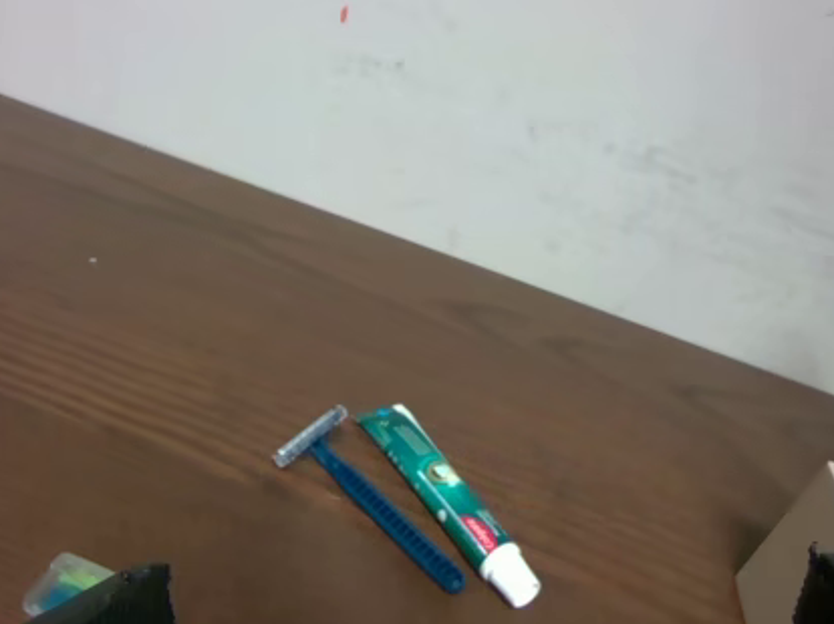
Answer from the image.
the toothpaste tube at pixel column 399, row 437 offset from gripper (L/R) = Left 1.6 inches
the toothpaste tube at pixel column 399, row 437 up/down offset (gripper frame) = Down 4.9 inches
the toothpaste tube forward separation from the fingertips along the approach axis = 9.2 inches
